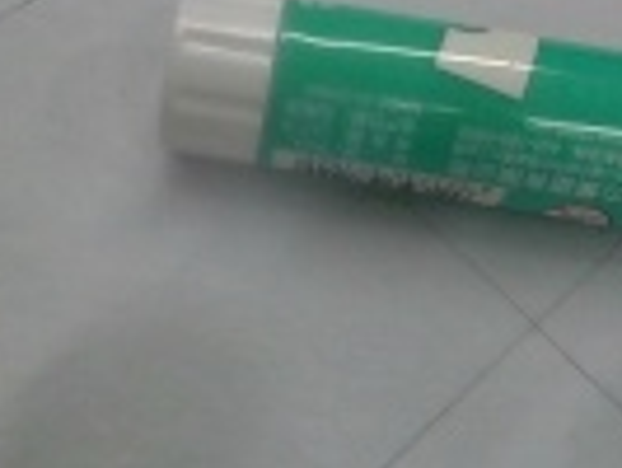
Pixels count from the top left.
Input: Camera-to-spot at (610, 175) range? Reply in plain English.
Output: Around 14.4 centimeters.
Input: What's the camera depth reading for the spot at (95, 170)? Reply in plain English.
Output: Its depth is about 15.3 centimeters.
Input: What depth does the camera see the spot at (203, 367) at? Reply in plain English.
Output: The depth is 14.3 centimeters.
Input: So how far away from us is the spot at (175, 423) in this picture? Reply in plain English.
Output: Close to 13.9 centimeters.
